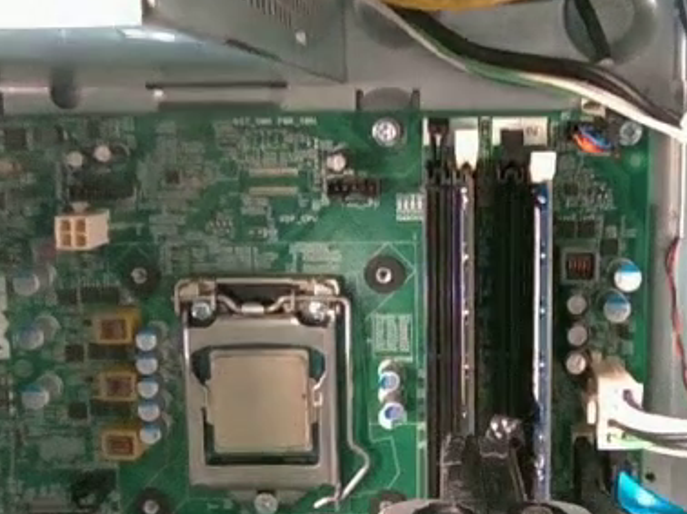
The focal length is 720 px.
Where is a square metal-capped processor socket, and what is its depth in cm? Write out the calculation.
Position in the image: (260, 336)
Edge pixels: (262, 278), (262, 489)
Size in pixels = 489 − 278 = 211 px
Real size ≈ 6.6 cm
Distance = focal length × real size ÷ size in pixels = 720 × 6.6 ÷ 211 = 22.5 cm
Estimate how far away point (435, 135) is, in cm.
21.3
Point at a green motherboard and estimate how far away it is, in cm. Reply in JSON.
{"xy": [39, 296], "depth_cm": 22.2}
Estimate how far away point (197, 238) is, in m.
0.22
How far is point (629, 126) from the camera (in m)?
0.21
